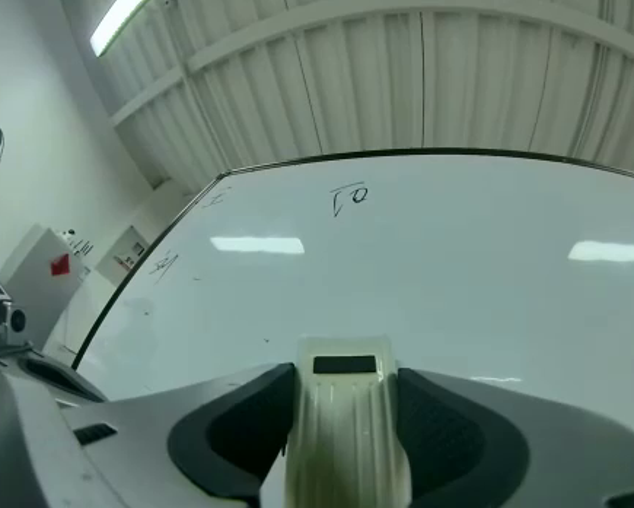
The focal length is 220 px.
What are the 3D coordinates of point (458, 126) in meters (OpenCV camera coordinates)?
(0.841, -0.804, 1.078)

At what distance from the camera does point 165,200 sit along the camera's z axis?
2.293m

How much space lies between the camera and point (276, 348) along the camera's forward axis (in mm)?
153

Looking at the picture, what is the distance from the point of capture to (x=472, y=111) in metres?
0.977

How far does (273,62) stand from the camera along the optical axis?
3.887 feet

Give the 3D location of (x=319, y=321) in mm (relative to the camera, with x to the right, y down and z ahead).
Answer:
(1, 49, 157)

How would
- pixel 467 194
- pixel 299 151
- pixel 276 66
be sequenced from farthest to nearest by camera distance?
1. pixel 299 151
2. pixel 276 66
3. pixel 467 194

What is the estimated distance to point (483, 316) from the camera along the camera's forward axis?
0.117 m

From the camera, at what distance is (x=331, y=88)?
3.963 feet

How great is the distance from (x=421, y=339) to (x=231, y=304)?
16.2 cm

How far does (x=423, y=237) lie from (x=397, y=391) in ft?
0.444

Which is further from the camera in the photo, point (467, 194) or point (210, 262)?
point (210, 262)

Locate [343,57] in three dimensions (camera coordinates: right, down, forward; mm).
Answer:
(112, -1149, 1045)

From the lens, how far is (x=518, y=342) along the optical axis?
0.318ft

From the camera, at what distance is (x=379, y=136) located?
1333 mm

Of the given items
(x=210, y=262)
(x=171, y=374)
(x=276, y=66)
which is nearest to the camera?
(x=171, y=374)

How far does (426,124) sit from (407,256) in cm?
141.2

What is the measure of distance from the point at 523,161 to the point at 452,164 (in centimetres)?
11.0

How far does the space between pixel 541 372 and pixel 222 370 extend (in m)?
0.217

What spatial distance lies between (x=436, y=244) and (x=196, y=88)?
2069mm

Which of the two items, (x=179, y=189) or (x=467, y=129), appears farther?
(x=179, y=189)

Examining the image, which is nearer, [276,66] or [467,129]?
[467,129]

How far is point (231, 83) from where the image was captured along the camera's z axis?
1.371 meters
